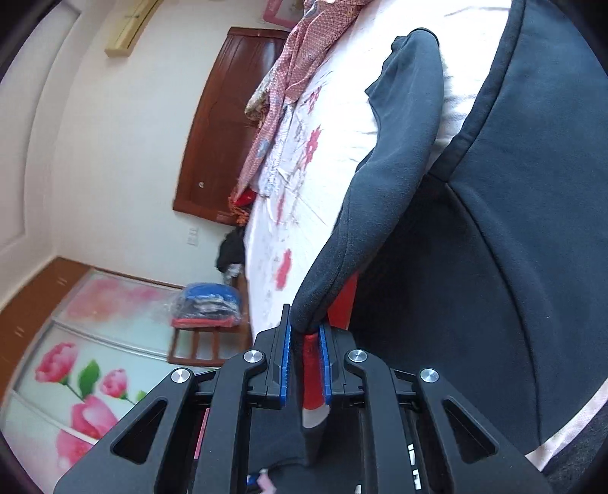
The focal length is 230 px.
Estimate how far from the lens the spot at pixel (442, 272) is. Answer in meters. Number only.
0.15
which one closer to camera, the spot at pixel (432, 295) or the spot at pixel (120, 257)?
spot at pixel (432, 295)
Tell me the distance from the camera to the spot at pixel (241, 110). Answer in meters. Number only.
1.66
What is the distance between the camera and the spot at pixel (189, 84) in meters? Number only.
1.48
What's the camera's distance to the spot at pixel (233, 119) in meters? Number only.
1.68
